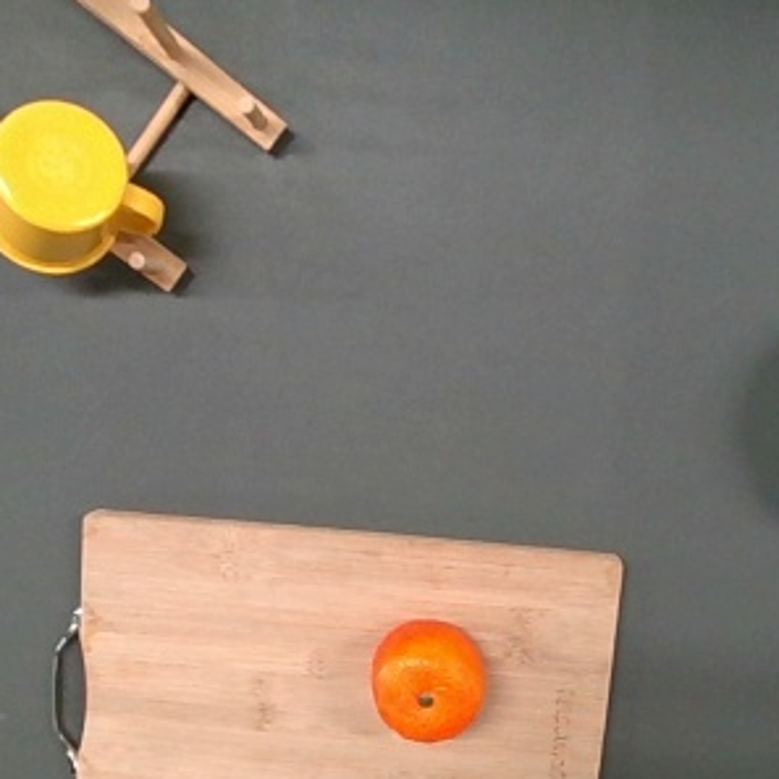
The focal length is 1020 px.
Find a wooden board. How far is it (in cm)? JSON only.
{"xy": [237, 759], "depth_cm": 64.7}
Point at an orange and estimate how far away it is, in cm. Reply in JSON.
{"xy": [426, 670], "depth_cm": 57.8}
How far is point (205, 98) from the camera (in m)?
0.58
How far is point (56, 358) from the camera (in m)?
0.63
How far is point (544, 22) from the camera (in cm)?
58.5
